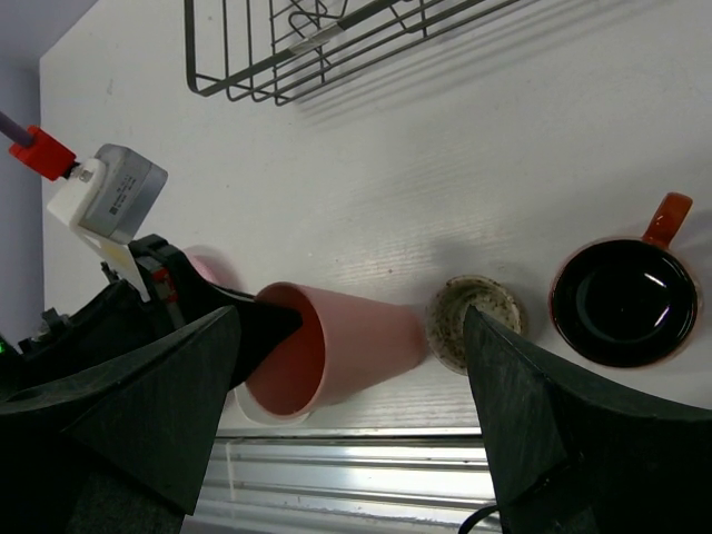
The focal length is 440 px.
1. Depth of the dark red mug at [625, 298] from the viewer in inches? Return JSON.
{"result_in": 11.0}
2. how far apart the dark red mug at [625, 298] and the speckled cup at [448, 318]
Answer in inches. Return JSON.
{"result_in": 4.9}
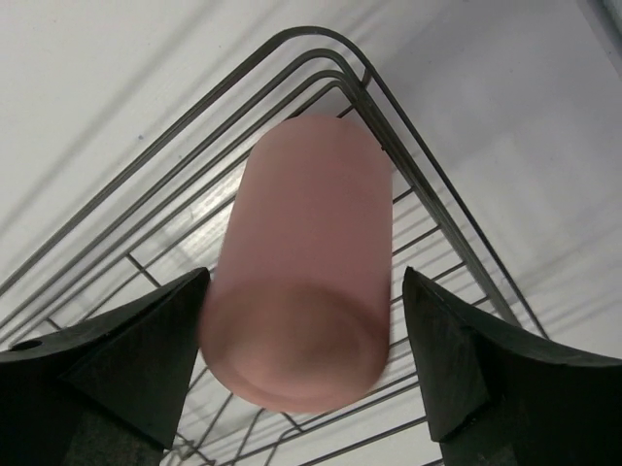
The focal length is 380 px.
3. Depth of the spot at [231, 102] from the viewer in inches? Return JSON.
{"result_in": 9.4}
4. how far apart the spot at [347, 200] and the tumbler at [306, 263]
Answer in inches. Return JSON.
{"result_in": 1.3}
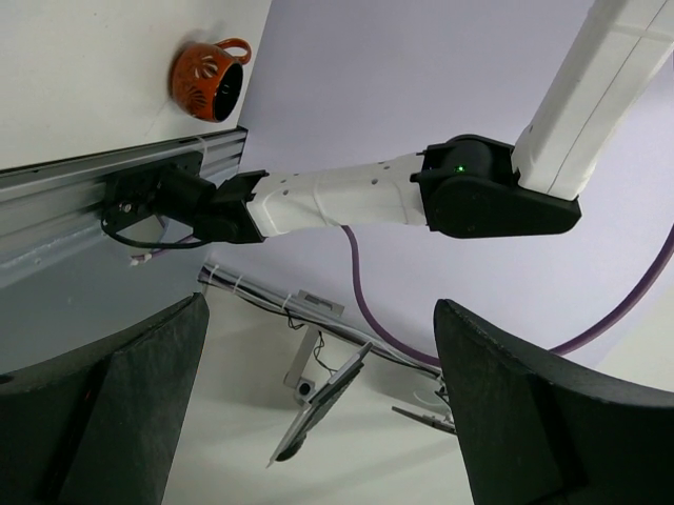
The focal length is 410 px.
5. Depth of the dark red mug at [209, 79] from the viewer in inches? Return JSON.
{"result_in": 17.1}
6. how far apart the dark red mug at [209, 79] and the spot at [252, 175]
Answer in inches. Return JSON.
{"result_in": 4.4}
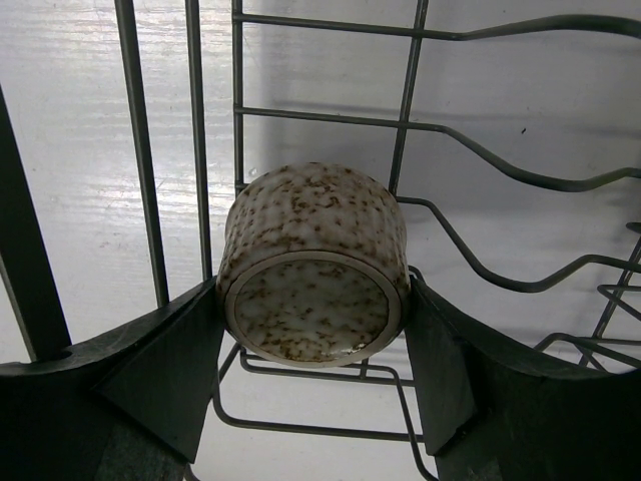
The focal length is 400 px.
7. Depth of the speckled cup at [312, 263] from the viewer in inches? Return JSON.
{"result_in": 4.5}
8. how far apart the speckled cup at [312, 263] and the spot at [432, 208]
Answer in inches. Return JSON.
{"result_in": 3.4}
